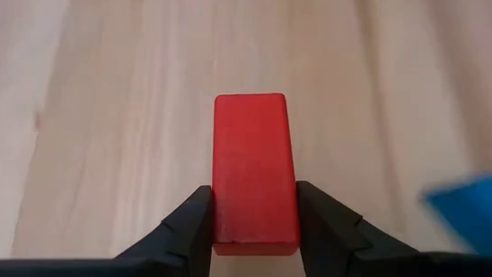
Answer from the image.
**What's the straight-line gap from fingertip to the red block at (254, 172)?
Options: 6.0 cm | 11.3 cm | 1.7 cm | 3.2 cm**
1.7 cm

